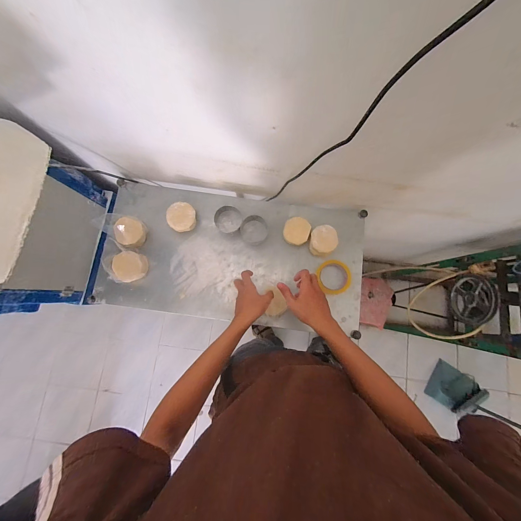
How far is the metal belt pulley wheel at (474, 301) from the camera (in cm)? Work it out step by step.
Opposite edges: (474, 274), (474, 328)
True span across the view ≈ 18.1 cm
Apparent span = 328 - 274 = 54 px
Focal length ≈ 230 px
Distance = focal length * true span / apparent span = 230 * 18.1 / 54 = 77.1 cm
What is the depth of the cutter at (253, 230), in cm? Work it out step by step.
Opposite edges: (253, 215), (253, 245)
True span across the view ≈ 9.3 cm
Apparent span = 245 - 215 = 30 px
Distance = focal length * true span / apparent span = 230 * 9.3 / 30 = 71.3 cm
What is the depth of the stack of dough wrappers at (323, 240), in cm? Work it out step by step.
Opposite edges: (324, 224), (324, 256)
True span across the view ≈ 9.6 cm
Apparent span = 256 - 224 = 32 px
Distance = focal length * true span / apparent span = 230 * 9.6 / 32 = 69.0 cm
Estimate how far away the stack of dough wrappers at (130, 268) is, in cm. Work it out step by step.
Opposite edges: (111, 266), (148, 266)
True span across the view ≈ 11.0 cm
Apparent span = 148 - 111 = 37 px
Distance = focal length * true span / apparent span = 230 * 11.0 / 37 = 68.4 cm
